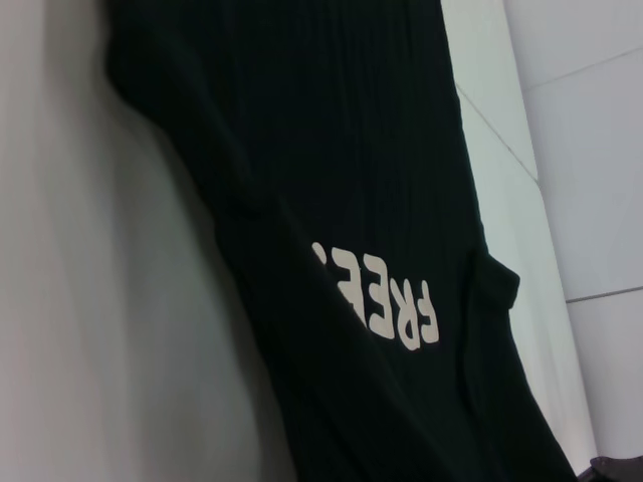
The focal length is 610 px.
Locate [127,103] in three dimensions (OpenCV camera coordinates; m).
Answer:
(-0.075, -0.056, 0.246)

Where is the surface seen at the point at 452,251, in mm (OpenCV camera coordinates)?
(121, 6, 538)

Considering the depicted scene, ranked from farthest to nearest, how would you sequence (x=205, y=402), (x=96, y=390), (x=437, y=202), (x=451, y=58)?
1. (x=451, y=58)
2. (x=437, y=202)
3. (x=205, y=402)
4. (x=96, y=390)

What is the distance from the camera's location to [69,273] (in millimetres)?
202

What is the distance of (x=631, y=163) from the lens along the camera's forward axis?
3.149 feet

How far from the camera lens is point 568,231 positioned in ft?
3.258

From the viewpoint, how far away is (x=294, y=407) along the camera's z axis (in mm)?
279

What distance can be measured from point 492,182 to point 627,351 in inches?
14.88

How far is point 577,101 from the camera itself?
1023mm

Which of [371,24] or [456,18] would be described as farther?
[456,18]

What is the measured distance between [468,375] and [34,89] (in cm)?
38.5

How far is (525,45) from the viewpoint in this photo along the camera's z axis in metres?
1.090

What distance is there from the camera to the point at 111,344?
0.683 ft

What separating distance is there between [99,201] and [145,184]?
0.025 m

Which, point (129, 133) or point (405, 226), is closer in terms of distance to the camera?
point (129, 133)

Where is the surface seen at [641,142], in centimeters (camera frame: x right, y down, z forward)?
(50.6, -16.0, 95.8)

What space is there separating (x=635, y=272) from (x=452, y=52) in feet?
1.523

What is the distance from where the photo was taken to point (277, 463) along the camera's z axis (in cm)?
26.8

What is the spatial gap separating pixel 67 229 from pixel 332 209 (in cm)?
18.9

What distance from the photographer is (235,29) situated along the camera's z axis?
0.324 meters

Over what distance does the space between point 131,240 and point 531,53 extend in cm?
102.1

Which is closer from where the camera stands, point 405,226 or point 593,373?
point 405,226

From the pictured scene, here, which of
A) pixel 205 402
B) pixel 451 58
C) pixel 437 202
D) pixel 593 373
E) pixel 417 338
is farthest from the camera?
pixel 593 373
